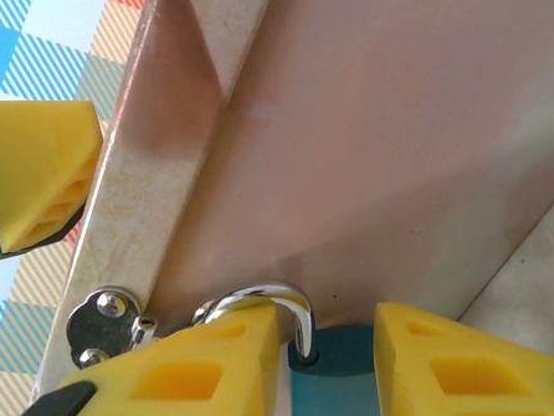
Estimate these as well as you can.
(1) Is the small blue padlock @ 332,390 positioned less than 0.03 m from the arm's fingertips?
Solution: yes
